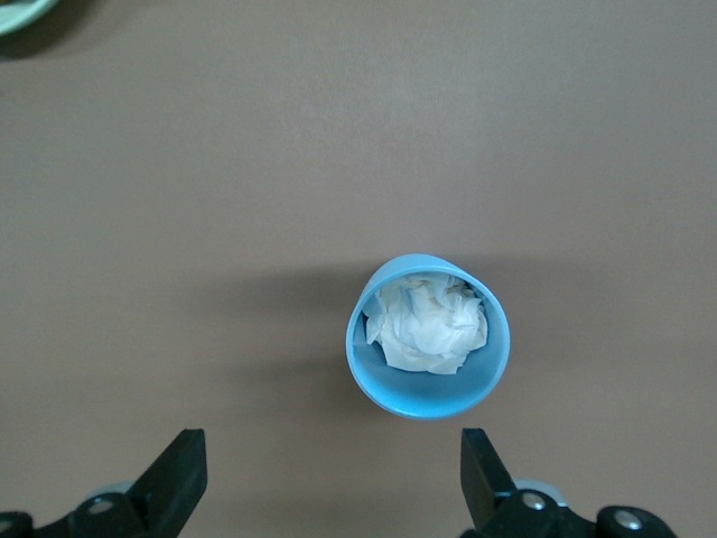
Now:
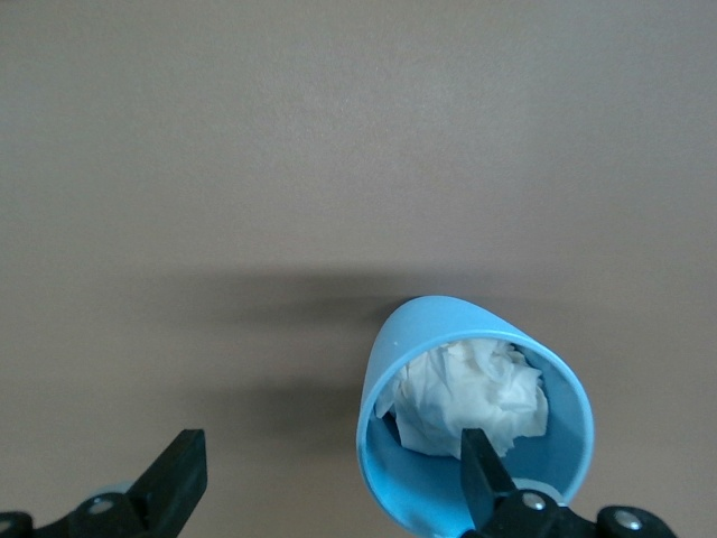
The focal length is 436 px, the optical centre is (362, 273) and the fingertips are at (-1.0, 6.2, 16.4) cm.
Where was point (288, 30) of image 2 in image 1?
[285, 57]
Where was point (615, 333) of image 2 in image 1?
[563, 278]
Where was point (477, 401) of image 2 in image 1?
[439, 327]
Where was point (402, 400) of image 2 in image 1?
[386, 330]
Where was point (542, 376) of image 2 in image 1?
[482, 302]
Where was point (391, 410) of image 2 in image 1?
[377, 338]
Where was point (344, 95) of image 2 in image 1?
[332, 104]
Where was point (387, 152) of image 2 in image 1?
[368, 146]
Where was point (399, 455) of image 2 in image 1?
[385, 369]
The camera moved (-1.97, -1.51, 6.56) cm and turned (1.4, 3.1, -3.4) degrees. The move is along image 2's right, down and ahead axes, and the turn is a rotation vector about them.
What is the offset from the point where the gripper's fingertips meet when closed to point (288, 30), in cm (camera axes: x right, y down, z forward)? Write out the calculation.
Match in image 1: (285, 57)
Lens distortion: small
With the camera's turn undone = (285, 57) rotated by (-1.4, -3.1, 3.4) degrees = (274, 63)
Disparity in y = 63 − 30 = 33 px
Pixels from centre = 63 − 273 = -210 px
Depth = (focal length × move down − pixels from centre × move ahead) / disparity = (436 × (-1.51) − (-210) × 6.56) / 33 = (-658.36 − (-1377.6)) / 33 = 719.24 / 33 = 21.8 cm
Right of the camera = (x − centre x) × depth / focal length = (288 − 362) × 21.8 / 436 = -3.7 cm
Down from the camera = (y − centre y) × depth / focal length = (30 − 273) × 21.8 / 436 = -12.2 cm
Offset = (right, down, depth) − fingertips = (-3.7, -12.2, 21.8) − (-1.0, 6.2, 16.4) = (-2.7, -18.4, 5.4) cm
Is that point where the fingertips would close? no
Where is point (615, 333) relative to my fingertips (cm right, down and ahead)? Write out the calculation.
Match in image 1: (563, 278)
Lens distortion: small
With the camera's turn undone = (563, 278) rotated by (-1.4, -3.1, 3.4) degrees = (534, 299)
Disparity in x = 534 − 615 = -81 px
Pixels from centre = 534 − 362 = 172 px
Depth = (focal length × move right − pixels from centre × move ahead) / disparity = (436 × (-1.97) − 172 × 6.56) / (-81) = (-858.92 − 1128.32) / (-81) = -1987.24 / (-81) = 24.5 cm
Right of the camera ≈ 14.4 cm
Down from the camera ≈ 3.4 cm
Offset = (right, down, depth) − fingertips = (14.4, 3.4, 24.5) − (-1.0, 6.2, 16.4) = (15.4, -2.8, 8.1) cm
Is that point where the fingertips would close? no
